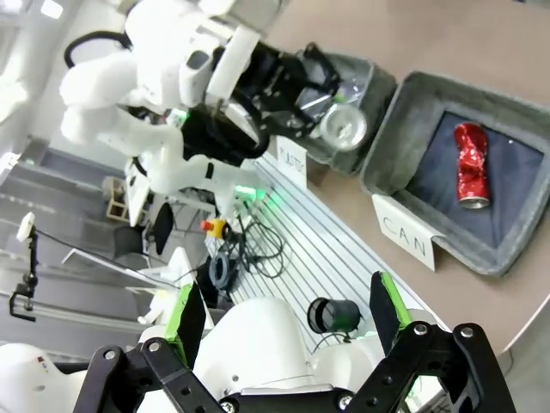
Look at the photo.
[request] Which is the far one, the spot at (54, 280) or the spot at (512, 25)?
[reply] The spot at (54, 280)
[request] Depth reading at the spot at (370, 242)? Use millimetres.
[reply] 570 mm
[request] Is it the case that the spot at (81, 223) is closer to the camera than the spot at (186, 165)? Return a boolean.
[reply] False
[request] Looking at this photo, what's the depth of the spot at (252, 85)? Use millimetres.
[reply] 365 mm
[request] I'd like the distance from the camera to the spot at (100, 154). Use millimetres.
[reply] 5723 mm
